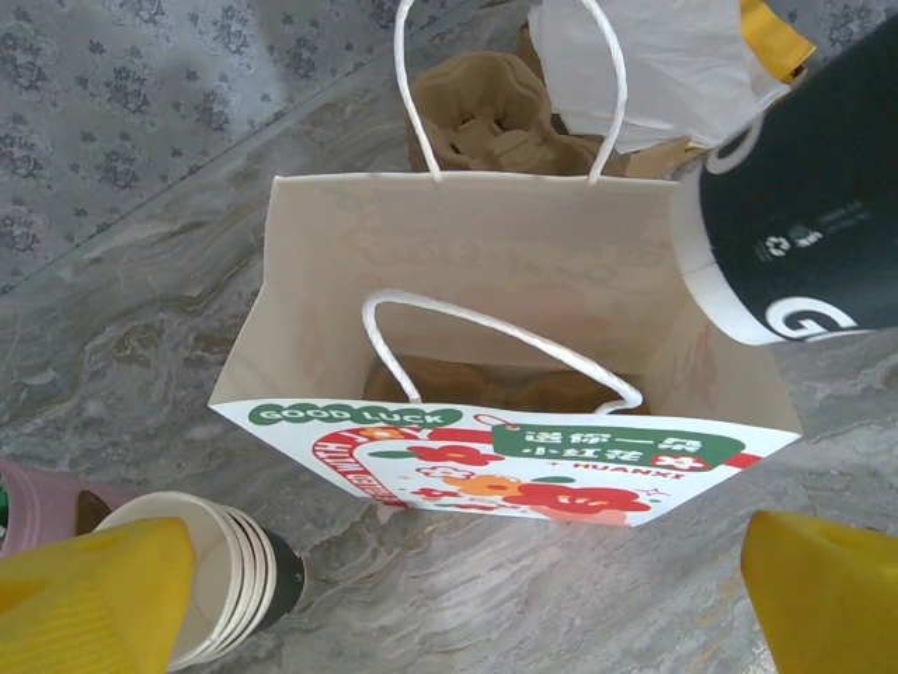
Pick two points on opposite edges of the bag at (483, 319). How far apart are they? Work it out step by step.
Real size ~ 23.6 cm
Edge pixels: (275, 180), (724, 479)
Size in pixels = sqrt((724 - 275)**2 + (479 - 180)**2) = 539 px
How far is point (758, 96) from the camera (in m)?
0.520
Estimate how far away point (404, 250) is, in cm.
29.6
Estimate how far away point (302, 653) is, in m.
0.405
